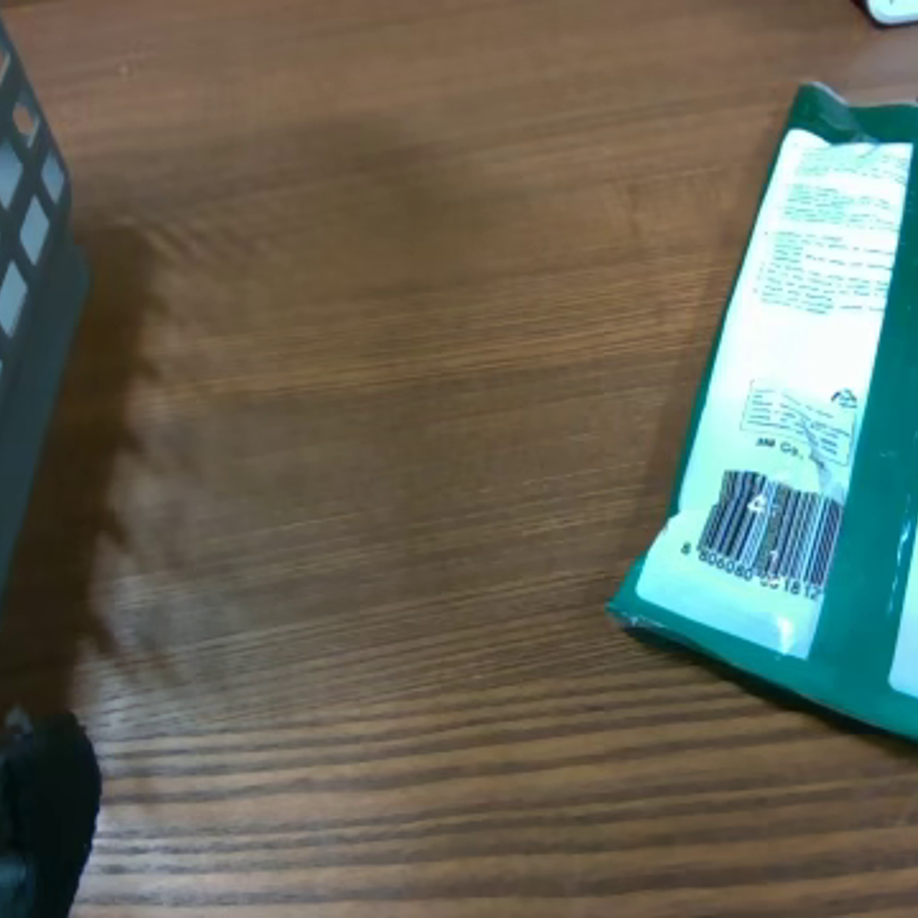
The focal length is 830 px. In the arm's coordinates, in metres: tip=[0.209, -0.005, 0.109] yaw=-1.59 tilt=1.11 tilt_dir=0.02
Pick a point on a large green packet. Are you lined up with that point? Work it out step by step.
Large green packet: at (906, 559)
Where the gripper would land if lowered vertically: below the image
Gap right in the image ≈ 0.097 m
Gap up in the image ≈ 0.086 m
Image right, in the arm's axes = (cos(yaw), sin(yaw)) = (cos(-1.59), sin(-1.59)) = (-0.019, -1.000)
Image up, in the arm's axes = (-sin(yaw), cos(yaw)) = (1.000, -0.019)
Move = gap right × image right + gap up × image up = 0.097 × (-0.019, -1.000) + 0.086 × (1.000, -0.019) = (0.084, -0.099) m
Target = tip + move = (0.209, -0.005) + (0.084, -0.099) = (0.293, -0.104) m
Length of the move = √(0.084² + (-0.099)²) = 0.130 m
Lined up (within 0.02 m)? 0.130 ≥ 0.02, so no
